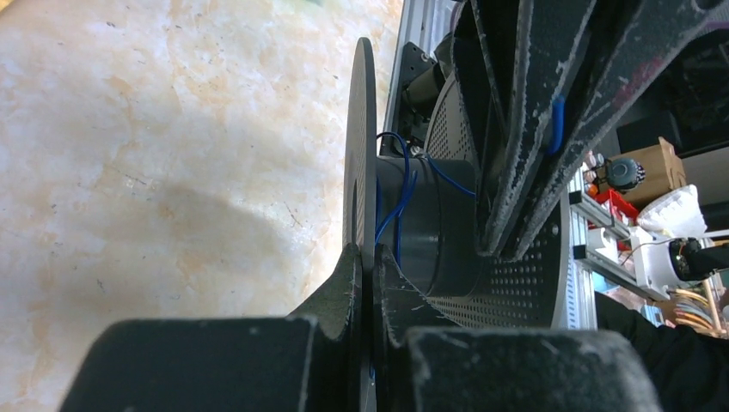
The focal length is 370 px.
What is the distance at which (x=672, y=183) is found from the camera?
3.09 metres

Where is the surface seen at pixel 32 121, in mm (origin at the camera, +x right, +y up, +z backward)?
(-248, 62, -269)

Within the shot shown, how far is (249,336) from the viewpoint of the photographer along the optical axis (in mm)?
33

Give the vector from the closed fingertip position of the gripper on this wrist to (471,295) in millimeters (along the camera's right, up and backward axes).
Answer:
(49, -24, -30)

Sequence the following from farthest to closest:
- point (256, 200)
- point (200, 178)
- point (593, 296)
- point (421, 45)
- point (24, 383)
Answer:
point (593, 296)
point (421, 45)
point (256, 200)
point (200, 178)
point (24, 383)

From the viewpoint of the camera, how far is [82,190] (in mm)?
279

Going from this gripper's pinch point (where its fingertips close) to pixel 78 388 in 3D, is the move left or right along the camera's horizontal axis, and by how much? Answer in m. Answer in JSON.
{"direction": "left", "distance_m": 0.024}

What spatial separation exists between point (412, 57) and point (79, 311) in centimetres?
50.9

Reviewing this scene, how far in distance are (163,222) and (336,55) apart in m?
0.30

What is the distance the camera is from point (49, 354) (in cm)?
24.6

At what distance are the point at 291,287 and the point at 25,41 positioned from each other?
0.29 meters

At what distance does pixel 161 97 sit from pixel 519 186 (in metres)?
0.34

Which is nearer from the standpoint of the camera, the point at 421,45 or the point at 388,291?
the point at 388,291

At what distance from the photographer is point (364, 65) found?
13.9cm

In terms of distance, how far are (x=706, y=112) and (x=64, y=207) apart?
540.3cm

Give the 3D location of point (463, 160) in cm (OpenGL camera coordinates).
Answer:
(4.9, 2.4, -19.5)

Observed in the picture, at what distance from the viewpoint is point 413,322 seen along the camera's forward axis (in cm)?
7.6

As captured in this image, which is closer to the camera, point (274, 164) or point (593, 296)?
point (274, 164)

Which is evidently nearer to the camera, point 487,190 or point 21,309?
point 487,190

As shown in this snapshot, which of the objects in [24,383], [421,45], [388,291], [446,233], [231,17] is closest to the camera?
[388,291]

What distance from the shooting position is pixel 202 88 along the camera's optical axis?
35.7cm

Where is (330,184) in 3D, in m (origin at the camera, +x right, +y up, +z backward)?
(-0.046, 0.025, -0.427)

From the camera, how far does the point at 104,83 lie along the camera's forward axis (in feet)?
1.00

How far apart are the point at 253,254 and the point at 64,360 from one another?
152 millimetres

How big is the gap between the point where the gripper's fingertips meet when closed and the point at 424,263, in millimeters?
32

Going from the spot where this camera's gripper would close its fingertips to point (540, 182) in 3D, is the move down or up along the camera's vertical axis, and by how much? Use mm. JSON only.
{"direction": "up", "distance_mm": 26}

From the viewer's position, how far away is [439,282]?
17.4 centimetres
